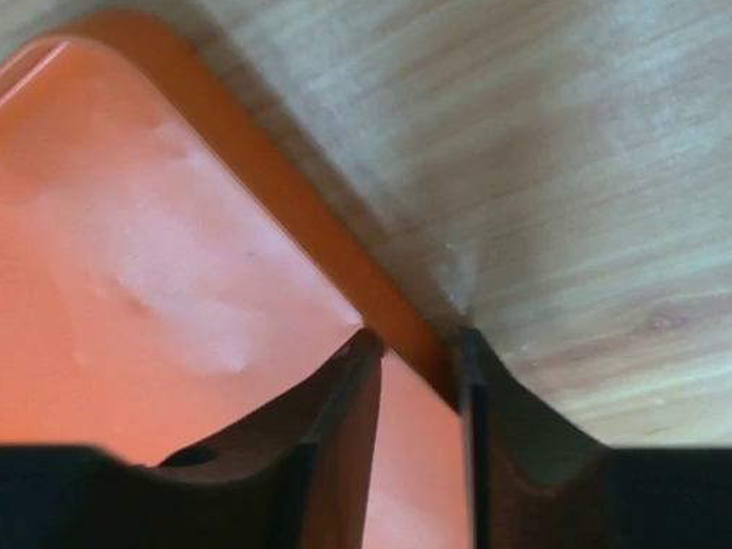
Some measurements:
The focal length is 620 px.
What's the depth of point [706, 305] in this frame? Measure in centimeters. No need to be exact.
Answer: 13 centimeters
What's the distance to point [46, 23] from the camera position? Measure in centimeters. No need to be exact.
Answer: 12 centimeters
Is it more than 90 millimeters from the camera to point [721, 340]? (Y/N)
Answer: Y
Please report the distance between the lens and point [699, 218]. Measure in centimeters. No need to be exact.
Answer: 12 centimeters
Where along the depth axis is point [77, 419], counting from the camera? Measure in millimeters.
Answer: 195 millimeters
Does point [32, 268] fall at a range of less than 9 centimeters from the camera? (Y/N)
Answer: N
